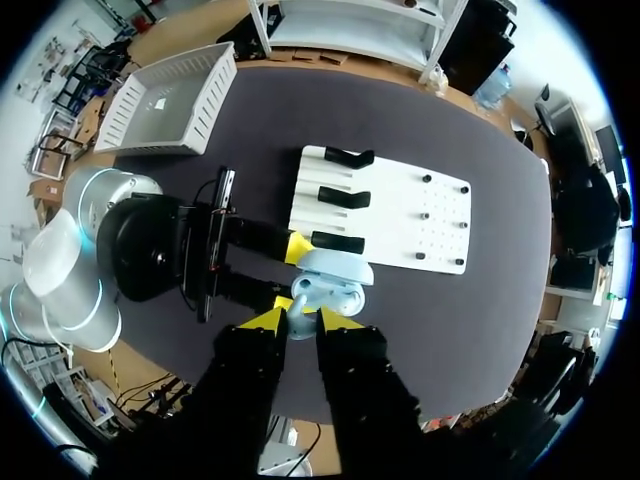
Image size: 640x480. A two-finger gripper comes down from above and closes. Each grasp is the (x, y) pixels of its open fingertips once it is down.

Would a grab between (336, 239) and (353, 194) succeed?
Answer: No

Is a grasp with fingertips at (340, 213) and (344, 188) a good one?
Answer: Yes

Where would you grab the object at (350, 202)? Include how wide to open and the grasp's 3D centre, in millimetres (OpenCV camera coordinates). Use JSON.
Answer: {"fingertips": [[340, 215], [344, 186]], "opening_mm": 42, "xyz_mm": [48, -45, 289]}

